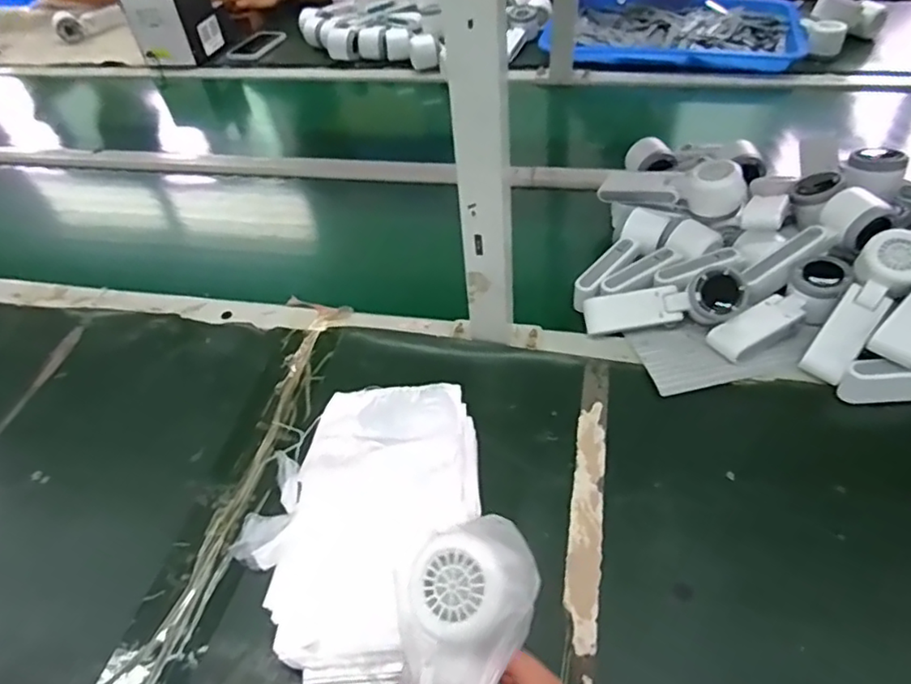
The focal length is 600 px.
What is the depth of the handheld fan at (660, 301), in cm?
64.1
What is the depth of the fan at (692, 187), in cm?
73.8
